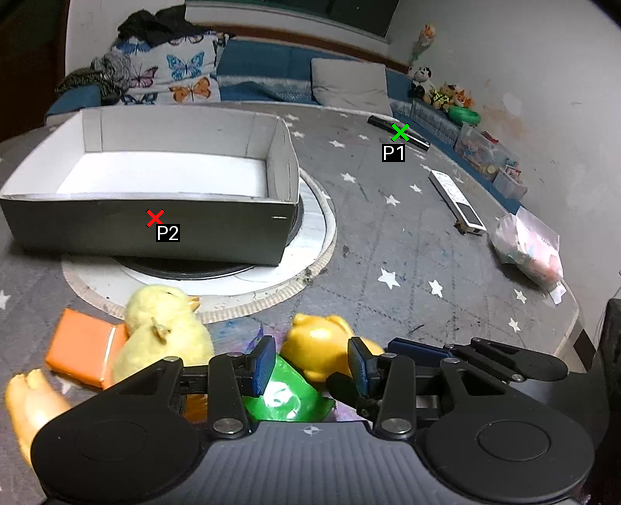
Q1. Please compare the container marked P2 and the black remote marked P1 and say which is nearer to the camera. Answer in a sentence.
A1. In this photo, of the container marked P2 and the black remote marked P1, the one closer to the camera is the container.

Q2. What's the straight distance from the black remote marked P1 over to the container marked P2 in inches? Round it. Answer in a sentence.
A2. In the real scene, the black remote marked P1 and the container marked P2 are separated by 24 in, point to point.

